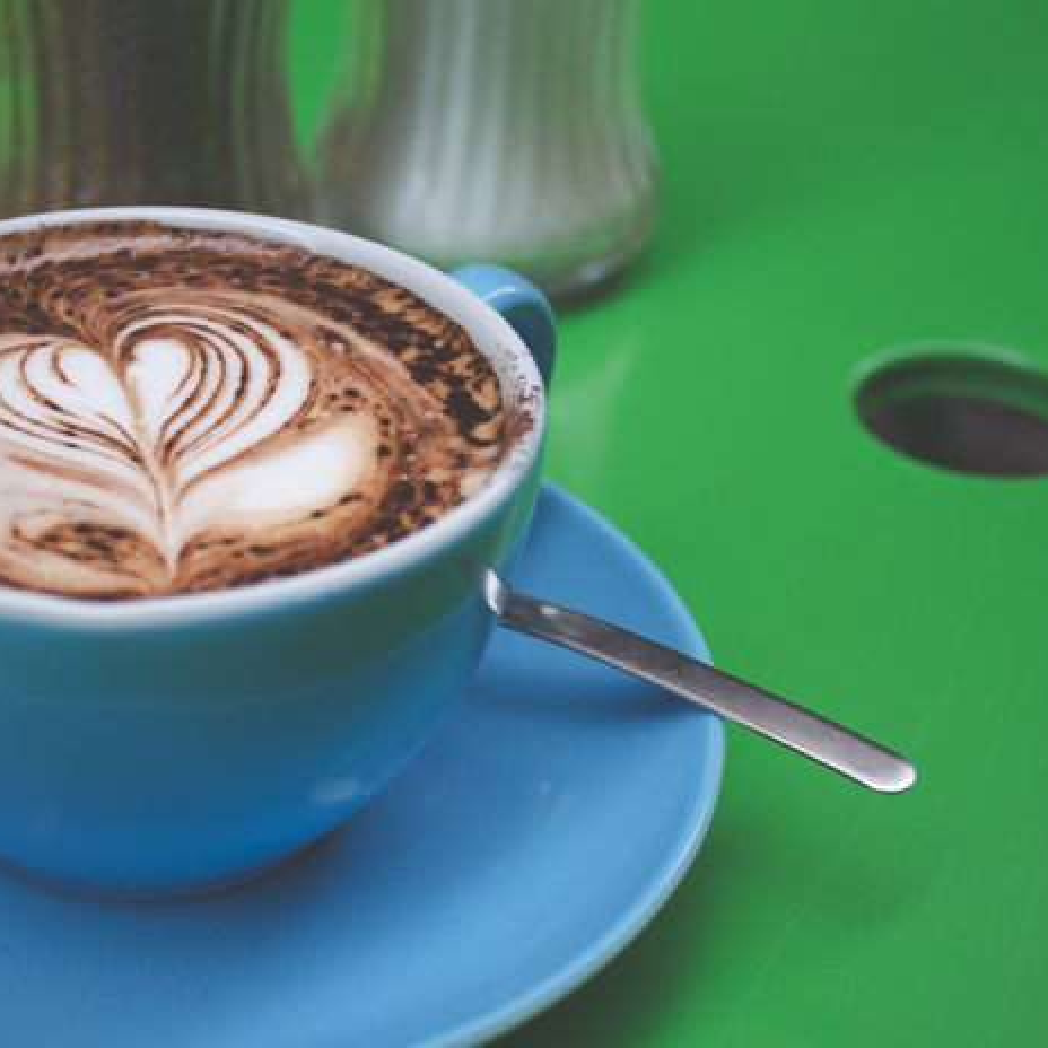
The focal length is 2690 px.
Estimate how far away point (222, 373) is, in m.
0.375
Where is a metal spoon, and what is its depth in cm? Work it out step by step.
Pixel: (703, 685)
Edges: (482, 586), (915, 780)
Size in the image = √((915 − 482)² + (780 − 586)²) = 474 px
True size ≈ 6.4 cm
Depth = focal length × true size ÷ size in the image = 2690 × 6.4 ÷ 474 = 36.3 cm
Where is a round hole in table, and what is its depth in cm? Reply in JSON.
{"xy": [976, 409], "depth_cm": 51.2}
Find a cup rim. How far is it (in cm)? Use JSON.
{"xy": [147, 606], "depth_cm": 31.0}
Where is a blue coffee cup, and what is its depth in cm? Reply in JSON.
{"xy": [152, 676], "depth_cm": 31.4}
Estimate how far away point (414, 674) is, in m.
0.336
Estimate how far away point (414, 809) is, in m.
0.369
